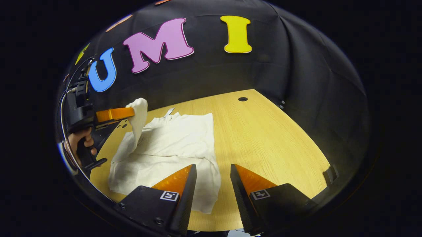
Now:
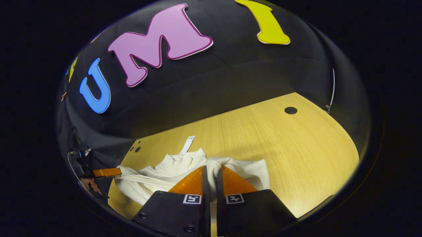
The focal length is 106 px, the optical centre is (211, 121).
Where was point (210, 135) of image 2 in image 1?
[184, 107]
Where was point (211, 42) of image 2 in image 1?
[193, 51]
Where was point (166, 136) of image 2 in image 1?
[153, 110]
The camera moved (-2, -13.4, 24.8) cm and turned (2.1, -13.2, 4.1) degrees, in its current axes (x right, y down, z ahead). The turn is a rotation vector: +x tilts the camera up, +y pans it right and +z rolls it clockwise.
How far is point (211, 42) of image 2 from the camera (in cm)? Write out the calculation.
In image 1: (193, 51)
Lens distortion: too large to triangulate
Estimated depth ≈ 24.5 cm
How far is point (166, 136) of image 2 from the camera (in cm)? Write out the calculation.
In image 1: (153, 110)
Lens distortion: too large to triangulate
Estimated depth ≈ 52.6 cm
